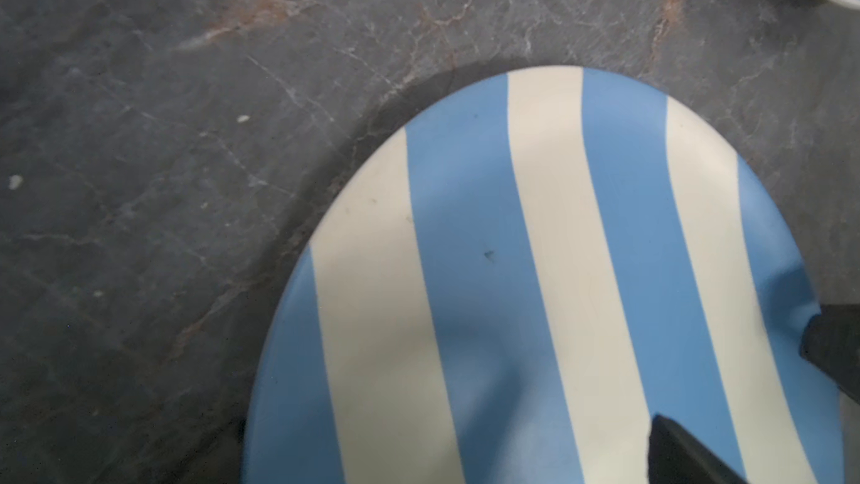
How far must I translate sideways so my jaws align with the striped plate at (548,280)? Use inches. No need to be exact.

1 inch to the right

To point directly at the striped plate at (548,280), which way does the arm need to shift in the wrist camera view, upward or downward?

up

